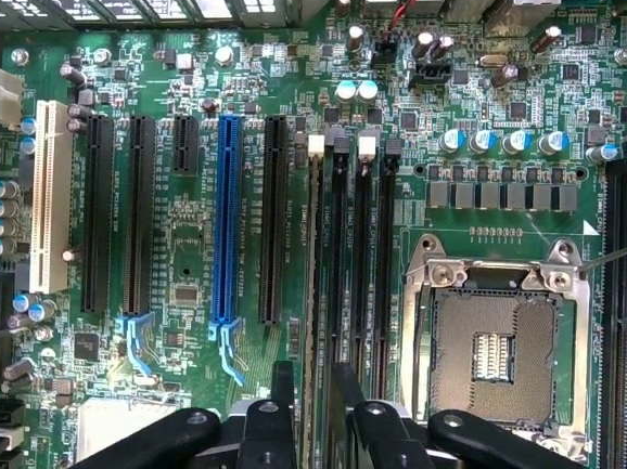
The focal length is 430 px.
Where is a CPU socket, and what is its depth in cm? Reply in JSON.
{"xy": [497, 350], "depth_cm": 18.2}
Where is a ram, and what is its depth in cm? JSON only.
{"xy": [314, 263], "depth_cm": 18.7}
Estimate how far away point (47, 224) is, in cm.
18.8
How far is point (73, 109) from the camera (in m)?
0.19
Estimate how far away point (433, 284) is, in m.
0.18
